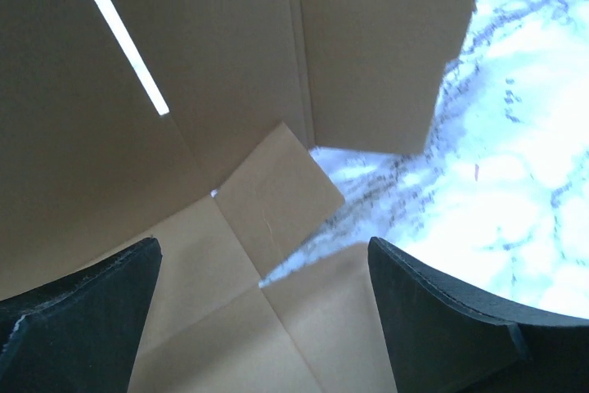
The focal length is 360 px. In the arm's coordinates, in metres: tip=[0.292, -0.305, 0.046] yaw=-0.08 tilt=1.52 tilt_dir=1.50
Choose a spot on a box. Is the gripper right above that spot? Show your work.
Box: pixel (68, 171)
Spot straight below the gripper: (273, 278)
Error right in the picture ≈ -0.075 m
Error up in the picture ≈ 0.022 m
Picture right, in the arm's axes = (cos(yaw), sin(yaw)) = (cos(-0.08), sin(-0.08)) = (0.997, -0.080)
Picture up, in the arm's axes = (-sin(yaw), cos(yaw)) = (0.080, 0.997)
Move = error right × picture right + error up × picture up = -0.075 × (0.997, -0.080) + 0.022 × (0.080, 0.997) = (-0.073, 0.028) m
Target = tip + move = (0.292, -0.305) + (-0.073, 0.028) = (0.219, -0.277) m
Distance to move = √((-0.073)² + 0.028²) = 0.078 m
Lined up (within 0.02 m)? 0.078 ≥ 0.02, so no
